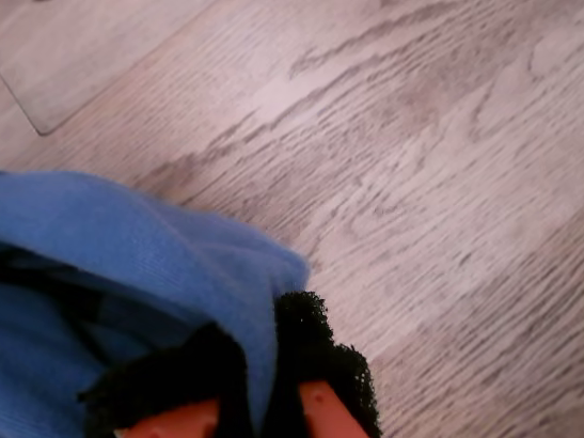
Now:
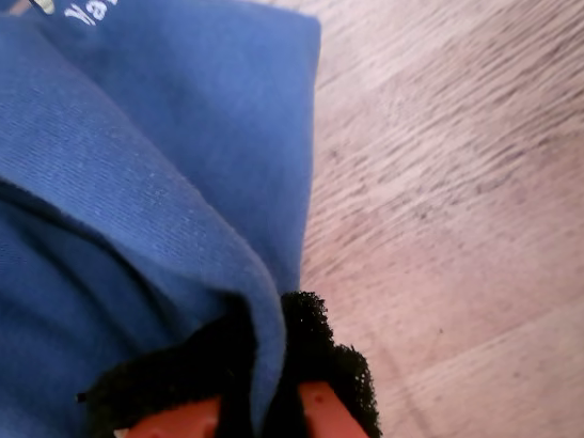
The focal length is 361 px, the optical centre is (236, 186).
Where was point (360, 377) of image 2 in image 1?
on the gripper
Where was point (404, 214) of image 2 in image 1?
out of view
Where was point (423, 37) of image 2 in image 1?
[395, 323]
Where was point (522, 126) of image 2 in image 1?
[517, 407]
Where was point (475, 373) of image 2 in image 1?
out of view
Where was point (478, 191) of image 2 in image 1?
out of view
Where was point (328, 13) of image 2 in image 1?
hidden
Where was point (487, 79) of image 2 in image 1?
[468, 361]
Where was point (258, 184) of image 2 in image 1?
out of view
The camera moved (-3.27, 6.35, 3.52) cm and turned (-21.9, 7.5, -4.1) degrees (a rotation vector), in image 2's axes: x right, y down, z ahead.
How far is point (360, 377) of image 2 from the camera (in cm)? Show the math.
Same point in image 1: it moves with the camera, so can't triangulate
Estimated depth ≈ 8.1 cm
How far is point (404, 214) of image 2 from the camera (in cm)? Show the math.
Same point in image 1: out of view, so can't triangulate
Estimated depth ≈ 17.6 cm
